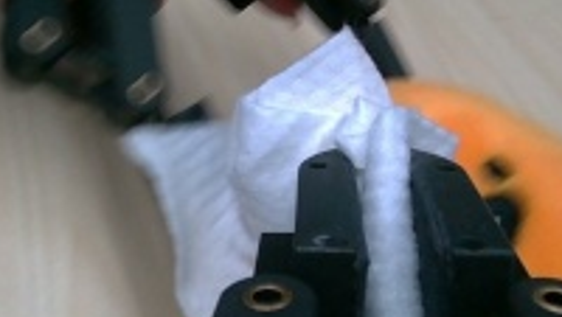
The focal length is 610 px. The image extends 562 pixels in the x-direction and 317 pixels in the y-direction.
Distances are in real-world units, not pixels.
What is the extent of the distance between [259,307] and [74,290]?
0.152m

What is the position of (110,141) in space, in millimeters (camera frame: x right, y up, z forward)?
(-67, 7, 246)

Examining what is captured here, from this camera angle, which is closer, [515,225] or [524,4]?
[515,225]

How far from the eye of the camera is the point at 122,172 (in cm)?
23.7

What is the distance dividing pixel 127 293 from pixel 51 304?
0.077ft

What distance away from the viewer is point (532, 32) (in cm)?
35.9

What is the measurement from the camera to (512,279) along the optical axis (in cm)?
7.0

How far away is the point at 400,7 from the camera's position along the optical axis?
0.348 meters

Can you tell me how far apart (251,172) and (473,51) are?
265 mm

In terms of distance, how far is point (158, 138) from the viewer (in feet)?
0.426

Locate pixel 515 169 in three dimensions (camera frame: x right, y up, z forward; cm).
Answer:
(4.5, -0.2, 11.6)

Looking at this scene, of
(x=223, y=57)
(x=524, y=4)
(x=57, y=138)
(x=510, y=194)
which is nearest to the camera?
(x=510, y=194)

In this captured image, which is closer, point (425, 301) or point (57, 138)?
point (425, 301)

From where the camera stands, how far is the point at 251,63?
293 millimetres

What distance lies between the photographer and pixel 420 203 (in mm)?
87

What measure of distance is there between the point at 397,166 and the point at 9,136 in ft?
0.615

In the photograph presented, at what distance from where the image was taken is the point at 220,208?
10.4 cm

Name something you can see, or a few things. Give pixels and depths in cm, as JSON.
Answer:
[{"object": "folded white wipe", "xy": [310, 124], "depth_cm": 11.0}]
